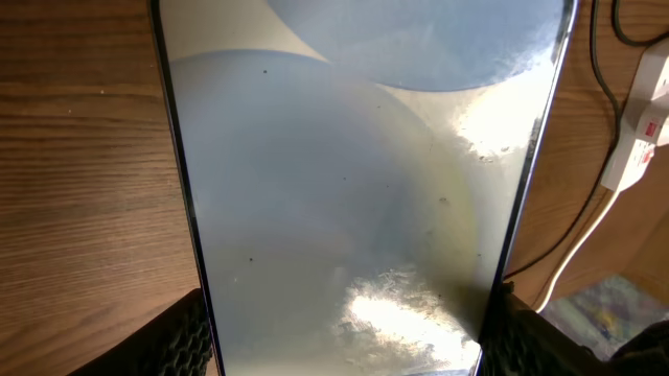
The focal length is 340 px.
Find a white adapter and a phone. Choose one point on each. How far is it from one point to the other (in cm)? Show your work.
White adapter: pixel (644, 132), depth ≈ 40.1 cm
Phone: pixel (359, 108), depth ≈ 6.8 cm
Offset in the image plane ≈ 36.8 cm
Depth offset = 40.1 - 6.8 = 33.3 cm
Distance = √(offset in the image plane² + depth offset²) = √(36.8² + 33.3²) = 49.6 cm
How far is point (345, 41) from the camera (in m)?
0.063
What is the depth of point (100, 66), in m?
0.177
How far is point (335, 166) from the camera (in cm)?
7.3
